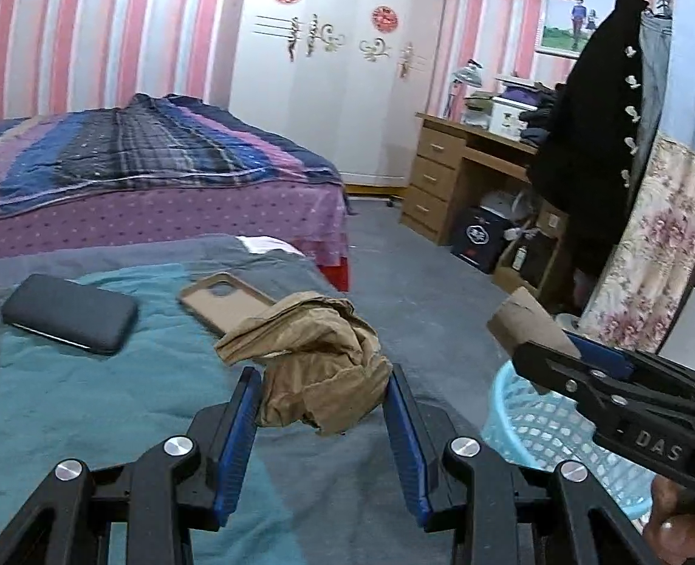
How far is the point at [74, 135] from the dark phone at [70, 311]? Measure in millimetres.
1172mm
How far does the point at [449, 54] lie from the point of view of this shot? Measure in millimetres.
2471mm
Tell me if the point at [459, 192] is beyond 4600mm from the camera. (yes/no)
No
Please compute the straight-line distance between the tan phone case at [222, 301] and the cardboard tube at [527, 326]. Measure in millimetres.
313mm
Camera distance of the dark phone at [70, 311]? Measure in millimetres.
296mm
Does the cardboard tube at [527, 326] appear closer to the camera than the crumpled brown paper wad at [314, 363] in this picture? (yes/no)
No
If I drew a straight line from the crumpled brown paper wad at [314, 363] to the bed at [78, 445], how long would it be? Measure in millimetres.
222mm
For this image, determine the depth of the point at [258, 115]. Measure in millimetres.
2118mm
